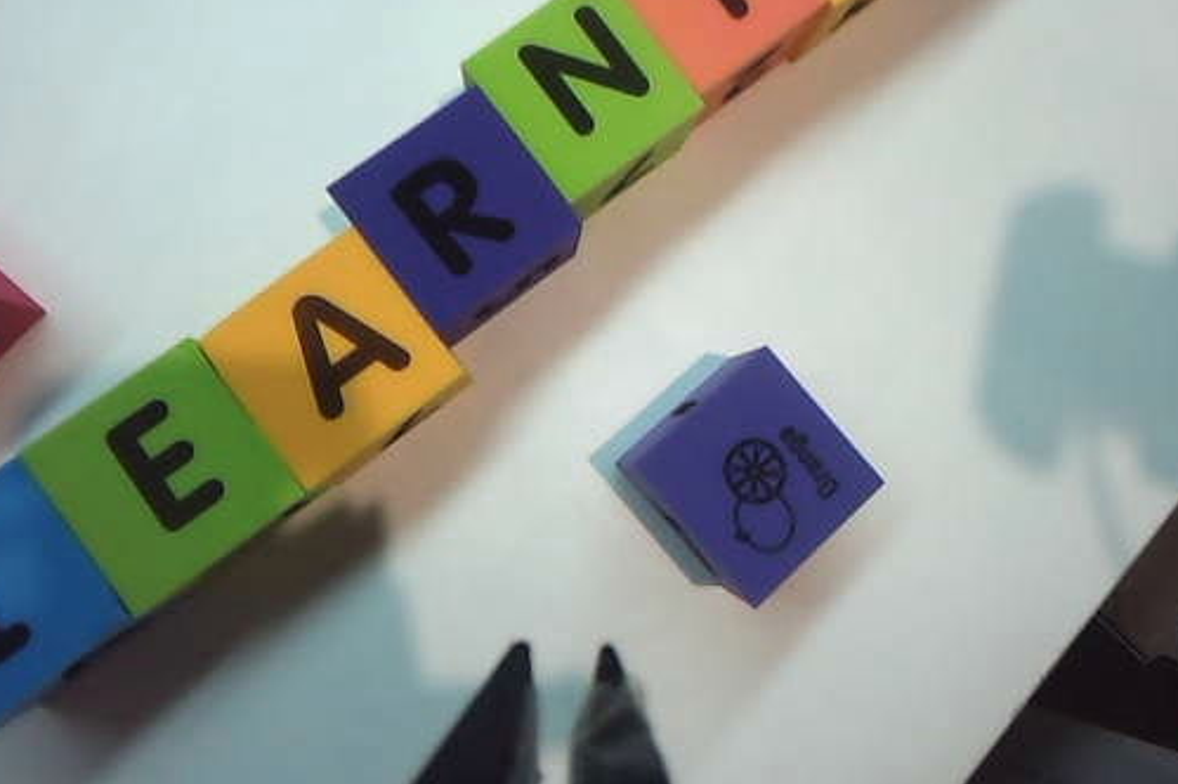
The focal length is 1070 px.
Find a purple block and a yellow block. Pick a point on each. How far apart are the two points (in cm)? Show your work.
Purple block: at (749, 468), depth ≈ 29.4 cm
Yellow block: at (329, 355), depth ≈ 28.3 cm
Difference across the image ≈ 11.6 cm
Depth difference = 29.4 − 28.3 = 1.1 cm
Total distance = √(difference across the image² + depth difference²) = √(11.6² + 1.1²) = 11.7 cm
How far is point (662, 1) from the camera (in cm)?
31.2
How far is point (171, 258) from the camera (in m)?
0.331
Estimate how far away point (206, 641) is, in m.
0.316
